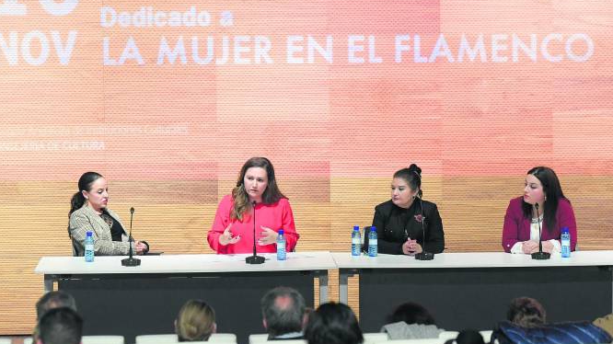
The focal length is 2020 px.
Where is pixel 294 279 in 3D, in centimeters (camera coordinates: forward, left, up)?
(1391, 8, -74)

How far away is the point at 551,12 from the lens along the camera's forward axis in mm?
17488

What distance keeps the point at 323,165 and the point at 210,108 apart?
1.10 metres

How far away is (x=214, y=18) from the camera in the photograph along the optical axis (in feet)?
56.6

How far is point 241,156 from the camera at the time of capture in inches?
685

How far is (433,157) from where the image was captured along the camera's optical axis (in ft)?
57.6

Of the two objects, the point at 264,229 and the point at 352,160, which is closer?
the point at 264,229

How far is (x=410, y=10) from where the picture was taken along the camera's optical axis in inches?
683

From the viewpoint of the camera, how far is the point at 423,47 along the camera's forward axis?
57.1 ft

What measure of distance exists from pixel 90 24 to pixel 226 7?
117 cm

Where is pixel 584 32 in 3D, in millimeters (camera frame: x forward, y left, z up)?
(17518, -2413, 1209)

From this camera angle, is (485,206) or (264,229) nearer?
(264,229)

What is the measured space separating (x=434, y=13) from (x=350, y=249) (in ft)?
7.10

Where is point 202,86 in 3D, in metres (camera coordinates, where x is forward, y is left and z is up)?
(17.32, 0.89, 0.74)

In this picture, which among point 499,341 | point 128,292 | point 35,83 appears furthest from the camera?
point 35,83

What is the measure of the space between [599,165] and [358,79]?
2.25 m

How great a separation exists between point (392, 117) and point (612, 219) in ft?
7.09

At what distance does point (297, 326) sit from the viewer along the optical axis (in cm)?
1003

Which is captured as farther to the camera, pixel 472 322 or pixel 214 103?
pixel 214 103

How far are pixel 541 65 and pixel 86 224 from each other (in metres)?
4.76

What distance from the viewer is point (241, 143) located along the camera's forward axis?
17.4 m

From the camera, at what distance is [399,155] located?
1750 centimetres

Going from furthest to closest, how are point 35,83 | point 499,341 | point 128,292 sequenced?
point 35,83 → point 128,292 → point 499,341
